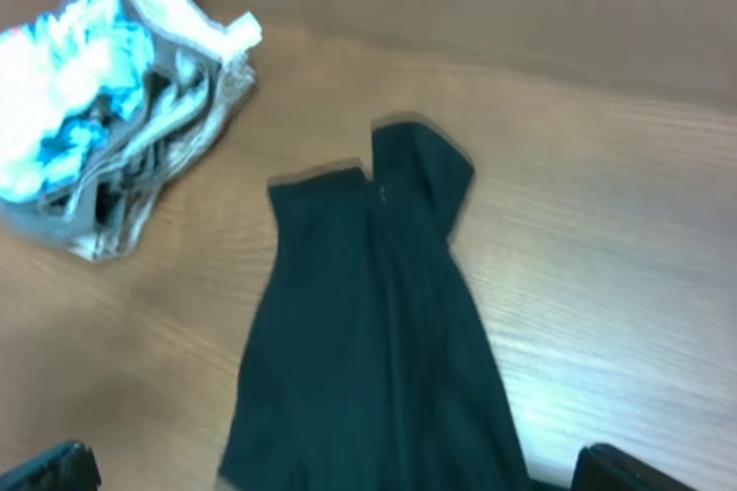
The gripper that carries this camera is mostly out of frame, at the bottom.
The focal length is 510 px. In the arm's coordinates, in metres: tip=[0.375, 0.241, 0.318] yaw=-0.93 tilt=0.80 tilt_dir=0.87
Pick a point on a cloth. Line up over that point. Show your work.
Cloth: pixel (372, 441)
Going straight down, the gripper lands at: (430, 465)
Gap right in the image ~ -0.045 m
Gap up in the image ~ 0.018 m
Image right, in the arm's axes = (cos(yaw), sin(yaw)) = (cos(-0.93), sin(-0.93)) = (0.598, -0.802)
Image up, in the arm's axes = (-sin(yaw), cos(yaw)) = (0.802, 0.598)
Move = gap right * image right + gap up * image up = -0.045 * (0.598, -0.802) + 0.018 * (0.802, 0.598) = (-0.012, 0.047) m
Goal = tip + move = (0.375, 0.241) + (-0.012, 0.047) = (0.363, 0.288) m
Distance to move = sqrt((-0.012)**2 + 0.047**2) = 0.049 m
Lined up before the move (within 0.02 m)? 0.049 >= 0.02, so no
